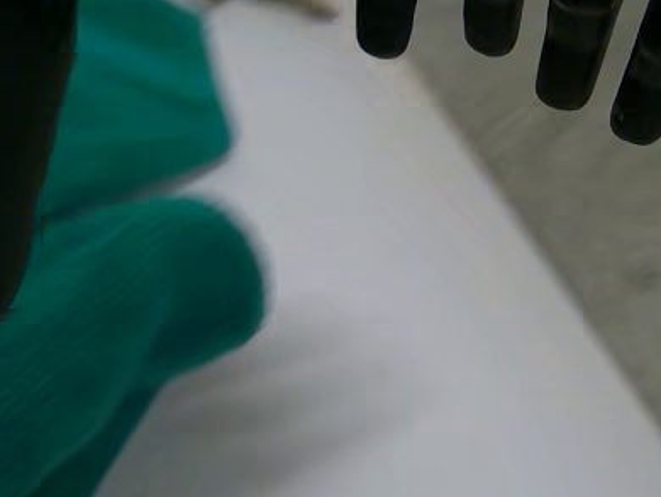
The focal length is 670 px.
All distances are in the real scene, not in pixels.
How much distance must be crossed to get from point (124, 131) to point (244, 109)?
0.381 ft

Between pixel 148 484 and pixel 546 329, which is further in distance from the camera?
pixel 546 329

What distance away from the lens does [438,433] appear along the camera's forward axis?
0.377 meters

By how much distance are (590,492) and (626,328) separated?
22.4 cm

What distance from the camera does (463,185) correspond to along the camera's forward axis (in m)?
0.640

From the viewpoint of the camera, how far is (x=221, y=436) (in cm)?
28.0

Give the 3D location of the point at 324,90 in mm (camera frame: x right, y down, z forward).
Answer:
(-4, -127, 552)

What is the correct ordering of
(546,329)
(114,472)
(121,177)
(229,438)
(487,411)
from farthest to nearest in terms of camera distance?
(546,329), (487,411), (121,177), (229,438), (114,472)

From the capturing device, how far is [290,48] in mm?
556

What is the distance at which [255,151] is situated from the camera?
0.427 m

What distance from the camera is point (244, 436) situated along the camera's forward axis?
288 mm

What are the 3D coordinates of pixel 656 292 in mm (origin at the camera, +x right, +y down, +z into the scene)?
(304, 41, 606)

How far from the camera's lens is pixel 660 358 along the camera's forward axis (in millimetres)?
606

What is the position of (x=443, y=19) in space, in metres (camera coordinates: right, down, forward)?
(0.122, -0.246, 0.731)

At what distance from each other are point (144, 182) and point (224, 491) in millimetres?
159

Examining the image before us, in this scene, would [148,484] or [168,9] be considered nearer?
[148,484]

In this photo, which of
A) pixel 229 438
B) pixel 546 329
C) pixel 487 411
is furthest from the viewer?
pixel 546 329

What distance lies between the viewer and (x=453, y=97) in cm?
72.8

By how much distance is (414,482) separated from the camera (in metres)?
0.339

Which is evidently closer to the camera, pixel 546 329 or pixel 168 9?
pixel 168 9

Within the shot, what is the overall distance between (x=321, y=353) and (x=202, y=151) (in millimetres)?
134

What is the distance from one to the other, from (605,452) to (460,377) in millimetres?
169

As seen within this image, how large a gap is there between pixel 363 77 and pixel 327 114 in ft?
0.388
